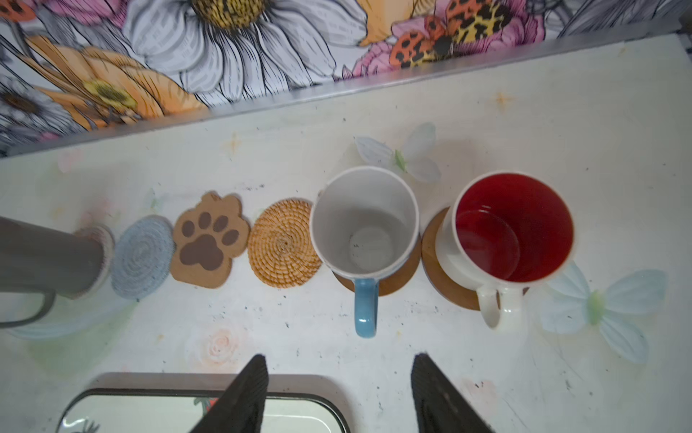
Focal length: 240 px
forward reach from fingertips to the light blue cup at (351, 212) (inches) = 6.3
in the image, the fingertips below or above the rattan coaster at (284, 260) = below
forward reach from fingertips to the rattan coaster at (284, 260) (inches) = 7.6
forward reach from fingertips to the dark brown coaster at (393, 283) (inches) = 6.0
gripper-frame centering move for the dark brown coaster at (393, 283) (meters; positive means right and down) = (+0.062, +0.083)
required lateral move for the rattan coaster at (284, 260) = left
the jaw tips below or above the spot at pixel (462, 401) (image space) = above
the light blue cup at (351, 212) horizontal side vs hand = right
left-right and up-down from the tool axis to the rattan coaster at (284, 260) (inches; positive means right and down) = (-2.5, +3.2)
